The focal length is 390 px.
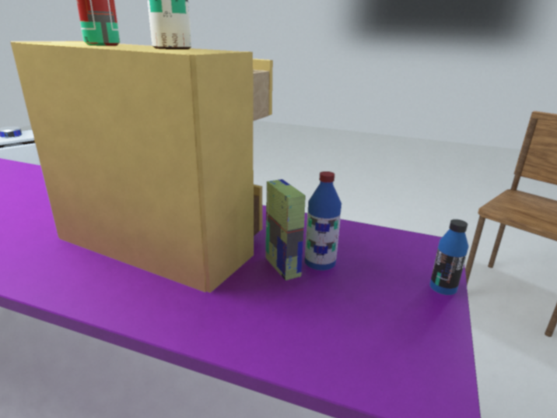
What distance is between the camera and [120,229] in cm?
77.9

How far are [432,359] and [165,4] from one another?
697 millimetres

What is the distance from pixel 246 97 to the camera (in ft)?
2.284

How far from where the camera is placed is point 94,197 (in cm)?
78.2

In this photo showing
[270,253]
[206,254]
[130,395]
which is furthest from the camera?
[130,395]

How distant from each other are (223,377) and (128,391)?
97.8 cm

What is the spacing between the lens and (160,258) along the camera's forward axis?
754mm

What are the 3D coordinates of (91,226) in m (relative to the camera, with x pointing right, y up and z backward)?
(-0.392, -0.038, -0.824)

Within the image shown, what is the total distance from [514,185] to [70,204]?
1.963 meters

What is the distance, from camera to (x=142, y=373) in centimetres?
143.1

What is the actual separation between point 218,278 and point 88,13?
0.514 m

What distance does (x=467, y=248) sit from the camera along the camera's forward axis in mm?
701

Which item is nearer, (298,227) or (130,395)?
(298,227)

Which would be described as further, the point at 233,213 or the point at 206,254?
the point at 233,213

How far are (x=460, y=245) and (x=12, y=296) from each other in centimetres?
81.1

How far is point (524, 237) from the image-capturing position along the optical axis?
2469mm

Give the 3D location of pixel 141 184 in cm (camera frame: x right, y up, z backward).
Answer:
(-24.4, 4.4, -70.3)

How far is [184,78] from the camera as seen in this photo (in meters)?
0.577

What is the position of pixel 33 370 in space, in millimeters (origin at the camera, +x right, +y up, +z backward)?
(-896, -591, -1432)

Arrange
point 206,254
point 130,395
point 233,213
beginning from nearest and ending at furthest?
point 206,254
point 233,213
point 130,395

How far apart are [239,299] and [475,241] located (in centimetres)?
143.6

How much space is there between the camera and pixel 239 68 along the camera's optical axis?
65.8 centimetres
